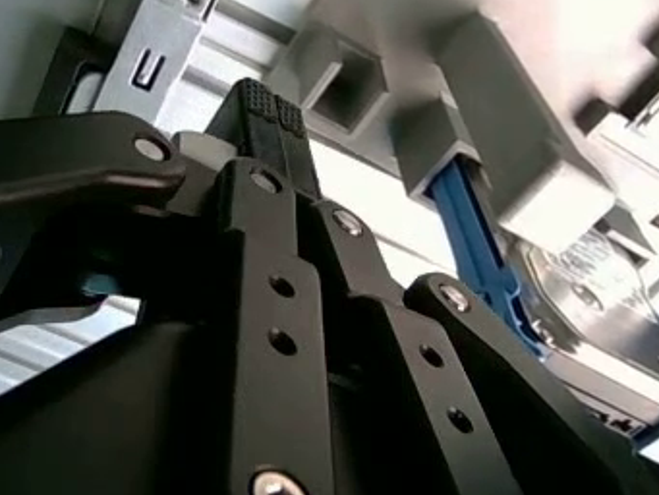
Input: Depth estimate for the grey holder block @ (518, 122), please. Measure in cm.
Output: roughly 28.5 centimetres
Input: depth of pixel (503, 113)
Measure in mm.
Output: roughly 298 millimetres
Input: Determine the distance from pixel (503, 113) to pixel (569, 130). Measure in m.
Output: roughly 0.117 metres
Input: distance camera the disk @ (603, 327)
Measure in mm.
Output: roughly 307 millimetres
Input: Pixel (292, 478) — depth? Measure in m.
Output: roughly 0.069 metres
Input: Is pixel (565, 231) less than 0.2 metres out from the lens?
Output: no
